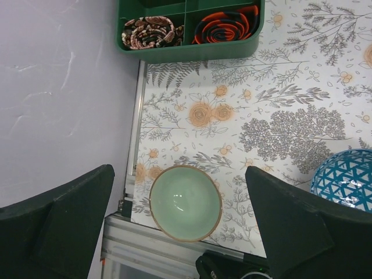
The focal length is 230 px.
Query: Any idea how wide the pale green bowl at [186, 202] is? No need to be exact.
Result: 0.12 meters
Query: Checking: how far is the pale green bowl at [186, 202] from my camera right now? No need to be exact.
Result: 0.39 meters
